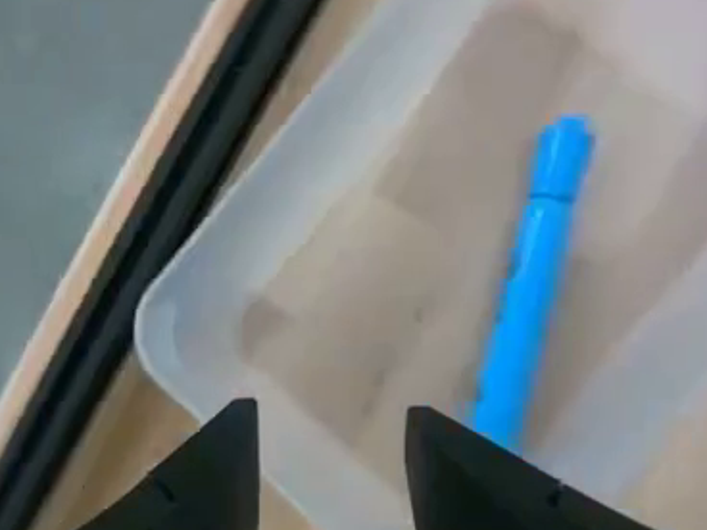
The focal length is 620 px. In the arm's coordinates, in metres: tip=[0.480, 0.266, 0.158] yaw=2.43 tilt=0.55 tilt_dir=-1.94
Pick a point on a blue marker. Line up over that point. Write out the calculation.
Blue marker: pixel (565, 143)
Spot straight below the gripper: (378, 430)
Offset right in the image: about 0.067 m
Offset up in the image: about 0.096 m
Image right, in the arm's axes = (cos(yaw), sin(yaw)) = (cos(2.43), sin(2.43)) = (-0.757, 0.653)
Image up, in the arm's axes = (-sin(yaw), cos(yaw)) = (-0.653, -0.757)
Move = offset right * image right + offset up * image up = 0.067 * (-0.757, 0.653) + 0.096 * (-0.653, -0.757) = (-0.113, -0.029) m
Goal = tip + move = (0.480, 0.266) + (-0.113, -0.029) = (0.367, 0.237) m
Distance to move = sqrt((-0.113)^2 + (-0.029)^2) = 0.117 m
Lined up to begin with (within 0.02 m)? 0.117 >= 0.02, so no
